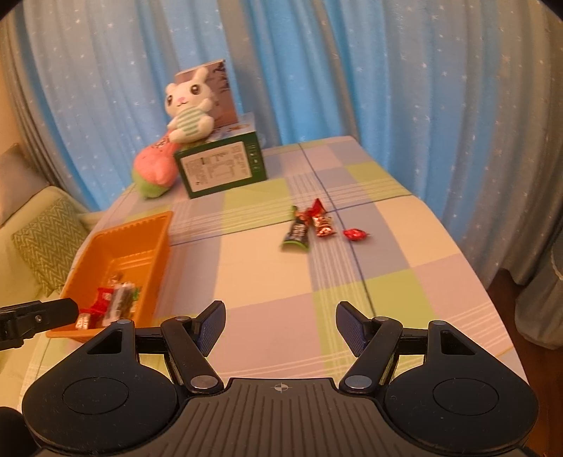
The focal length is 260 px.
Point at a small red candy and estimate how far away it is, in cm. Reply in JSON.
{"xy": [352, 233], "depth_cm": 40.4}
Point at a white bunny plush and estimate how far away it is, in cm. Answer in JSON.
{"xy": [188, 100], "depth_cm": 52.4}
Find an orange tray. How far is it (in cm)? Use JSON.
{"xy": [135, 249], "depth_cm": 49.7}
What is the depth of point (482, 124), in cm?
65.9
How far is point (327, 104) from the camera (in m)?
0.776
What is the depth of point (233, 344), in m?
0.317
